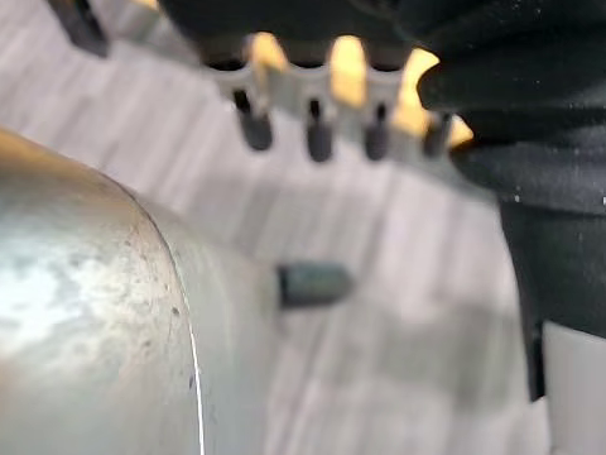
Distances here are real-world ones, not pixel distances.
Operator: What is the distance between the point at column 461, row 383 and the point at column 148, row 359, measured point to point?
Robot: approx 547 mm
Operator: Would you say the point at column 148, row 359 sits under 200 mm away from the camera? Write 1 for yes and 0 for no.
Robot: 1
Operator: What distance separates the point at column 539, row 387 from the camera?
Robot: Estimated at 76 mm.
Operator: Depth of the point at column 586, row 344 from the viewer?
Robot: Depth: 62 mm.
